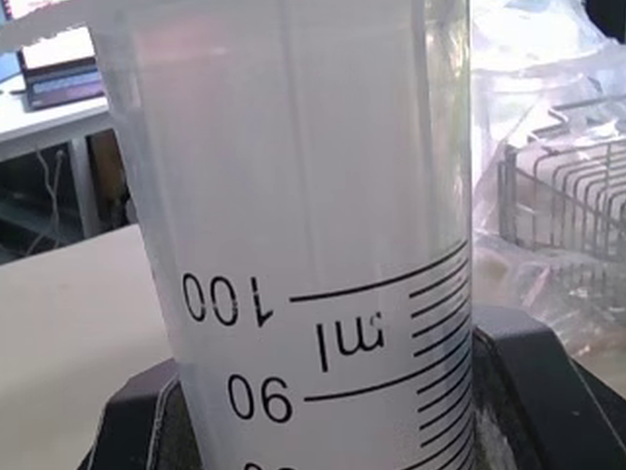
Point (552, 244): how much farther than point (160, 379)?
34.4 cm
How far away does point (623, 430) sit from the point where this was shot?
6.6 cm
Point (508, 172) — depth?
47.3 cm
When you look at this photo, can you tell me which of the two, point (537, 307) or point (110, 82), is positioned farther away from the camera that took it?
Point (537, 307)
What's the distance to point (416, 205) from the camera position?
7.1 cm
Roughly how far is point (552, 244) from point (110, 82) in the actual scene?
38.5 cm
